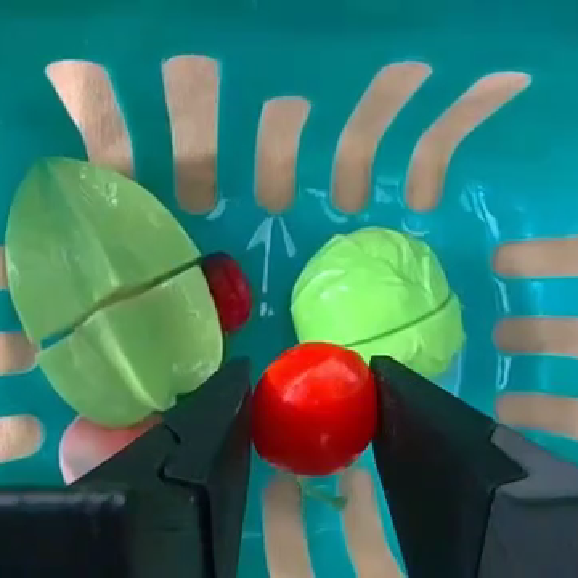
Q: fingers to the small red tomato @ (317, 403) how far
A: approximately 15 millimeters
